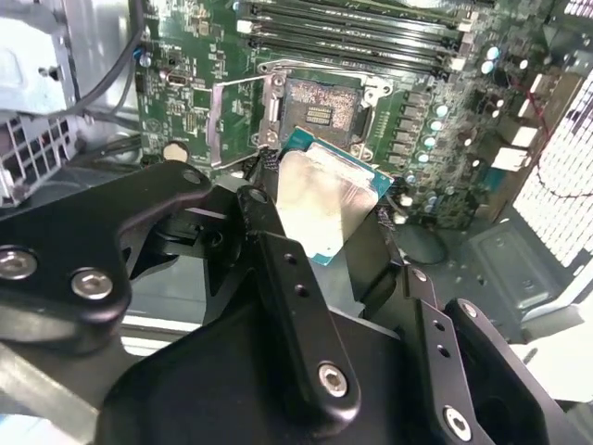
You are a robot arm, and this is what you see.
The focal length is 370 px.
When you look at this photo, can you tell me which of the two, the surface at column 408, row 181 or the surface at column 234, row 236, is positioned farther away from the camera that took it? the surface at column 408, row 181
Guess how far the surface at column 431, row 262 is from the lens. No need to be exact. 309 mm
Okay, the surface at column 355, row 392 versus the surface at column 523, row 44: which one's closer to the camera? the surface at column 355, row 392
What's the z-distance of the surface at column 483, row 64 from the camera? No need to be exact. 260 mm
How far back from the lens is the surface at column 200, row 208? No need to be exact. 103 mm
